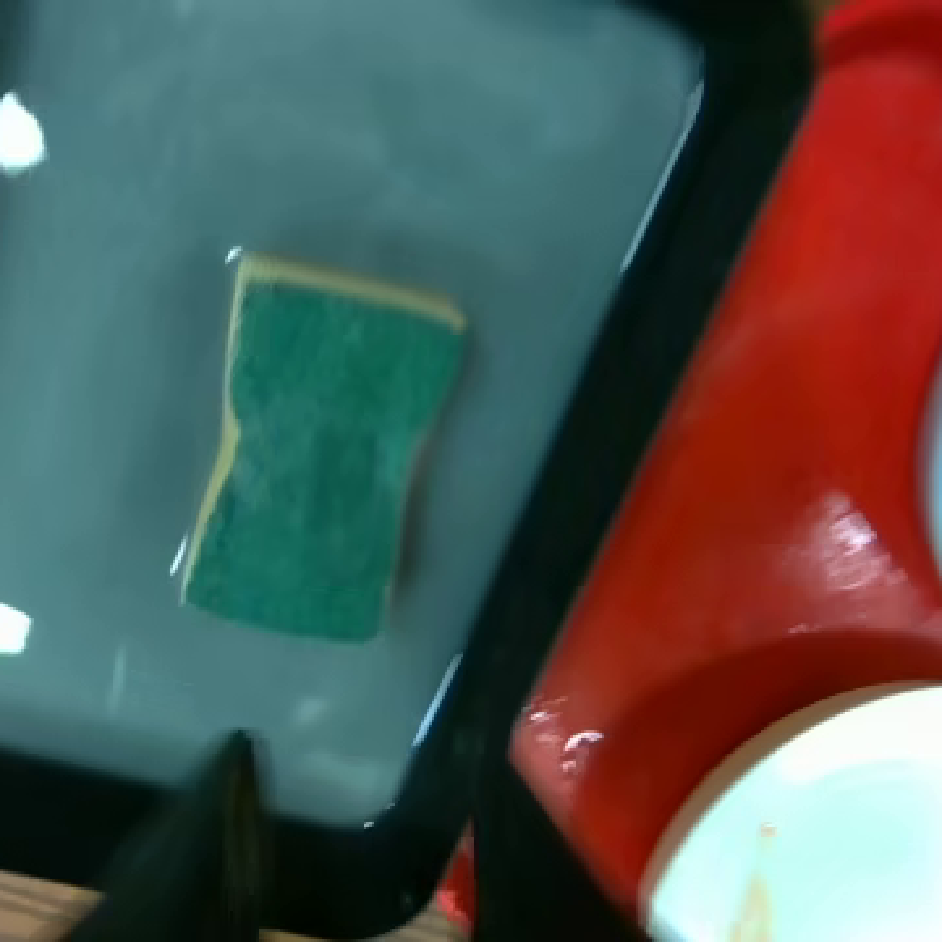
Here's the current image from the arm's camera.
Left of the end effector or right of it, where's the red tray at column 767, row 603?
right
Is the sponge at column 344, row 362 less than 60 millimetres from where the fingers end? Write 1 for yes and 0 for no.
0
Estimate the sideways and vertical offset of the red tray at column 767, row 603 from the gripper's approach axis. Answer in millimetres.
right: 125 millimetres, down: 79 millimetres
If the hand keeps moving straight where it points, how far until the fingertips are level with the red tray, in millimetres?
148 millimetres
